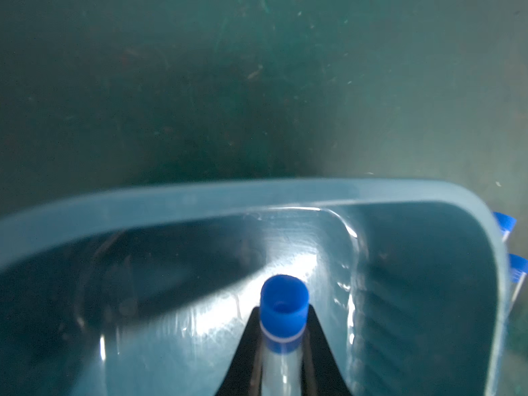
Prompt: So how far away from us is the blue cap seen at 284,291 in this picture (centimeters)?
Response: Approximately 7cm

